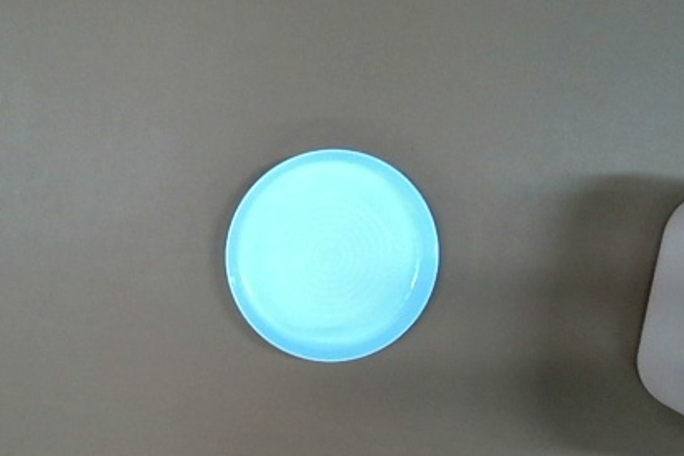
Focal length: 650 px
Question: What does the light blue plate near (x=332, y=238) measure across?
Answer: Something like 18.6 centimeters.

